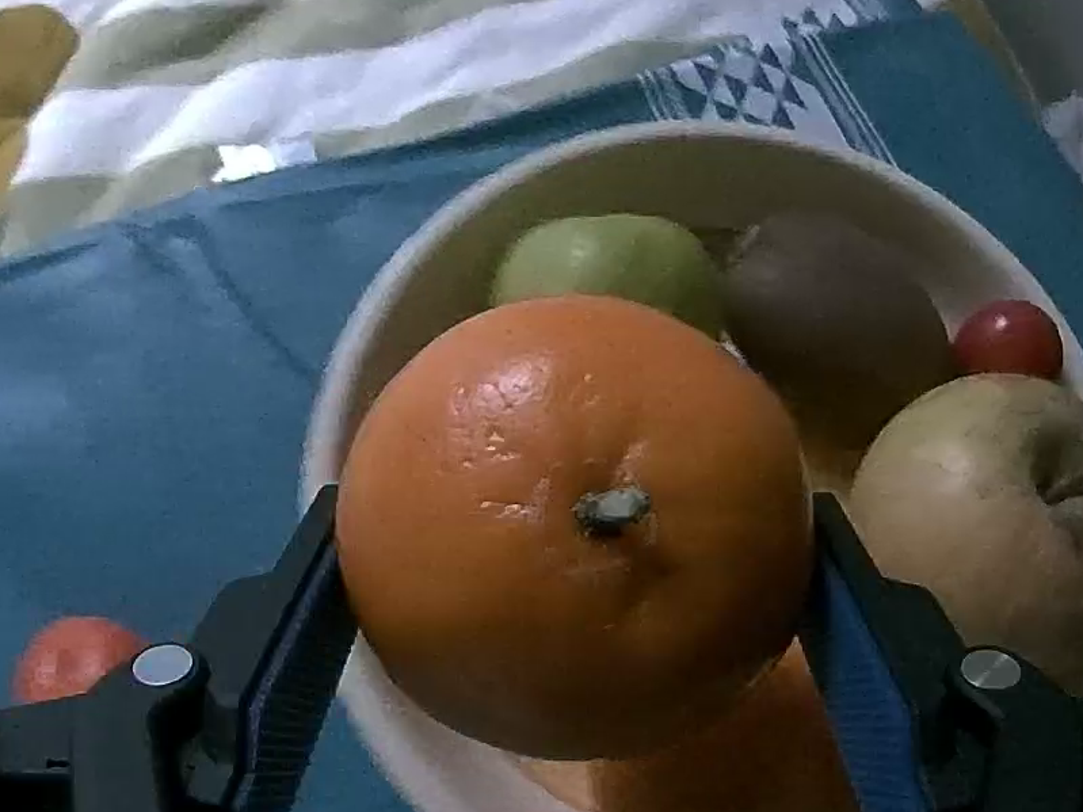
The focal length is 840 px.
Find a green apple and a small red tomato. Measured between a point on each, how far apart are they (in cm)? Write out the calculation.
Green apple: at (641, 259), depth ≈ 17.6 cm
Small red tomato: at (1010, 332), depth ≈ 18.7 cm
Gap across the image ≈ 9.5 cm
Depth gap = 18.7 - 17.6 = 1.1 cm
Distance = sqrt(gap across the image^2 + depth gap^2) = sqrt(9.5^2 + 1.1^2) = 9.6 cm
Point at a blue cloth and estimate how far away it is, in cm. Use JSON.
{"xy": [77, 423], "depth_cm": 19.4}
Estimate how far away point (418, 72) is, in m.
0.524
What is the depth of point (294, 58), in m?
0.523
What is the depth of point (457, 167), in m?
0.248
